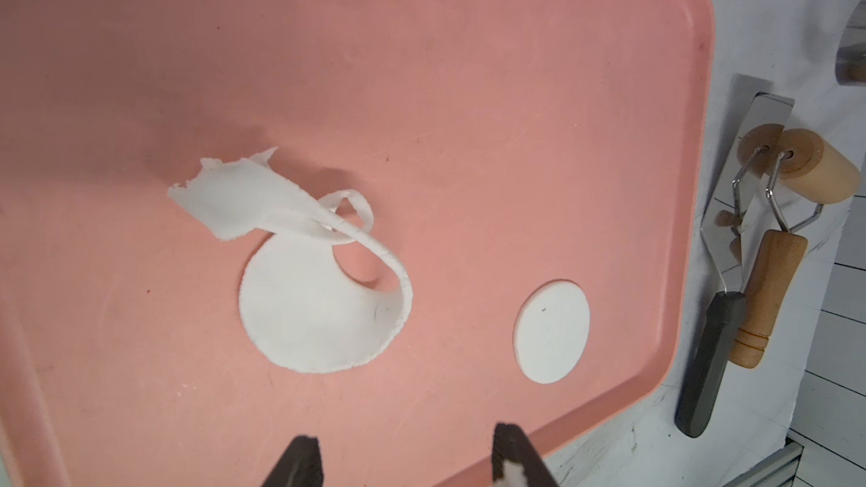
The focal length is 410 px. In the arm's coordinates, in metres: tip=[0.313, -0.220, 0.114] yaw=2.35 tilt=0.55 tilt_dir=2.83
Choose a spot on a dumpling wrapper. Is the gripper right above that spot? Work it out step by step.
Dumpling wrapper: at (322, 324)
Spot straight below the gripper: (278, 298)
Gap right in the image ≈ 0.018 m
Gap up in the image ≈ -0.015 m
Image right, in the arm's axes = (cos(yaw), sin(yaw)) = (cos(2.35), sin(2.35)) = (-0.703, 0.711)
Image up, in the arm's axes = (-sin(yaw), cos(yaw)) = (-0.711, -0.703)
Move = gap right * image right + gap up * image up = 0.018 * (-0.703, 0.711) + (-0.015) * (-0.711, -0.703) = (-0.002, 0.023) m
New position = tip + move = (0.313, -0.220) + (-0.002, 0.023) = (0.311, -0.197) m
Distance to move = sqrt((-0.002)^2 + 0.023^2) = 0.023 m
Lined up (within 0.02 m)? 0.023 >= 0.02, so no
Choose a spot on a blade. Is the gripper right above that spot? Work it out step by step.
Blade: at (769, 113)
Spot straight below the gripper: (278, 298)
Gap right in the image ≈ 0.371 m
Gap up in the image ≈ 0.073 m
Image right, in the arm's axes = (cos(yaw), sin(yaw)) = (cos(2.35), sin(2.35)) = (-0.703, 0.711)
Image up, in the arm's axes = (-sin(yaw), cos(yaw)) = (-0.711, -0.703)
Move = gap right * image right + gap up * image up = 0.371 * (-0.703, 0.711) + 0.073 * (-0.711, -0.703) = (-0.313, 0.212) m
New position = tip + move = (0.313, -0.220) + (-0.313, 0.212) = (0.000, -0.008) m
Distance to move = sqrt((-0.313)^2 + 0.212^2) = 0.378 m
Lined up (within 0.02 m)? 0.378 >= 0.02, so no
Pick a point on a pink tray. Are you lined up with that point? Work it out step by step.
Pink tray: at (84, 47)
Spot straight below the gripper: (278, 298)
Gap right in the image ≈ -0.056 m
Gap up in the image ≈ 0.092 m
Image right, in the arm's axes = (cos(yaw), sin(yaw)) = (cos(2.35), sin(2.35)) = (-0.703, 0.711)
Image up, in the arm's axes = (-sin(yaw), cos(yaw)) = (-0.711, -0.703)
Move = gap right * image right + gap up * image up = -0.056 * (-0.703, 0.711) + 0.092 * (-0.711, -0.703) = (-0.026, -0.104) m
New position = tip + move = (0.313, -0.220) + (-0.026, -0.104) = (0.287, -0.324) m
Distance to move = sqrt((-0.026)^2 + (-0.104)^2) = 0.107 m
Lined up (within 0.02 m)? 0.107 >= 0.02, so no
